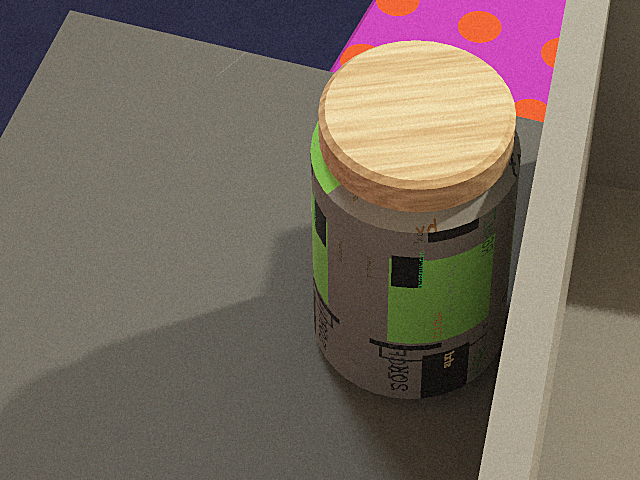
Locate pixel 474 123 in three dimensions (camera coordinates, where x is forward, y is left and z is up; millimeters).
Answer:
(679, -48, 36)

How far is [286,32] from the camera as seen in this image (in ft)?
6.55

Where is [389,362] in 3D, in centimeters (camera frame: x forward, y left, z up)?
(73.6, -2.3, -4.1)

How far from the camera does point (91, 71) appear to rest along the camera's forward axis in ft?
2.80

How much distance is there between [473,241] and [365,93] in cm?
5.8

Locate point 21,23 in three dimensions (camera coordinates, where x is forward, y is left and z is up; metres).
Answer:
(2.006, 0.273, 0.198)

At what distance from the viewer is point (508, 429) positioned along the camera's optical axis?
0.61m

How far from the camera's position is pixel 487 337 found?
0.74 meters

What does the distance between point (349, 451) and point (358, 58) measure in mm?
139

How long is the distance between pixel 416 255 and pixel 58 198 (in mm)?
181

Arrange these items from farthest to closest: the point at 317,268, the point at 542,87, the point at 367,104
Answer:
the point at 542,87 > the point at 317,268 > the point at 367,104

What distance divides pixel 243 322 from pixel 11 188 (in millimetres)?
108

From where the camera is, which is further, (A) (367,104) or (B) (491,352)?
(B) (491,352)

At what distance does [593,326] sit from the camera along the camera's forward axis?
0.77 m

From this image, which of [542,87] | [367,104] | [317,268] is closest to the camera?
[367,104]

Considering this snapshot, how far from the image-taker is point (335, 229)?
69.7 cm

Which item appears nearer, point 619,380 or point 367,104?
point 367,104

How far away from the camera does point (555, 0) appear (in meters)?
0.88

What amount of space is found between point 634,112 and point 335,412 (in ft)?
0.49

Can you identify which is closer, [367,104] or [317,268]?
[367,104]

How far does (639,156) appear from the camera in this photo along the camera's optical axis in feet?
2.61

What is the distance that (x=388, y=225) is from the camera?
679mm

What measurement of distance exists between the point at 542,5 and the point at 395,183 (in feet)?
0.76
